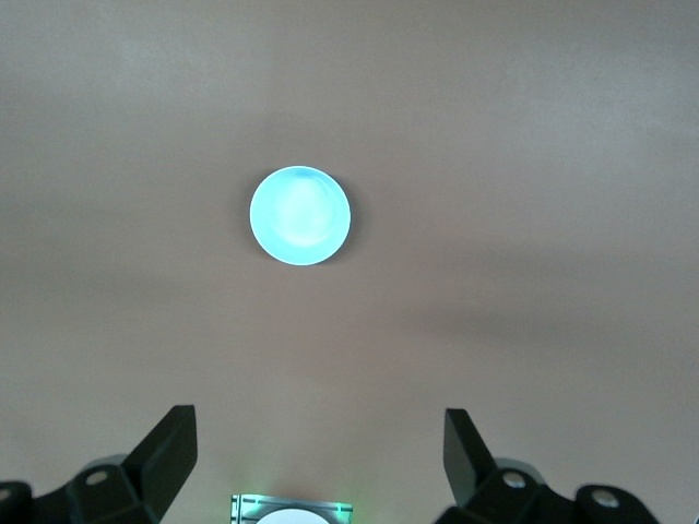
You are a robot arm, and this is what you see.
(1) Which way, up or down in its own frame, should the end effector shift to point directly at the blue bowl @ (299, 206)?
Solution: up
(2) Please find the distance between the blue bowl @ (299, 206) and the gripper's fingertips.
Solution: 40.3 cm
